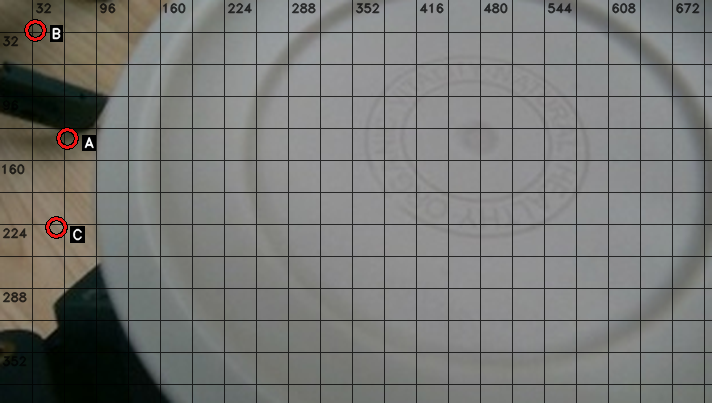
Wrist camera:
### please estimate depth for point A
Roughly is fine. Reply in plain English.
Roughly 240 millimeters from the viewpoint.

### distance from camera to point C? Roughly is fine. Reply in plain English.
Estimated at 216 millimeters.

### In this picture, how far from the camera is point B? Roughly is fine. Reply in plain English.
Looks like 280 millimeters.

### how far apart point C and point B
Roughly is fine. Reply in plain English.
Somewhere around 131 millimeters.

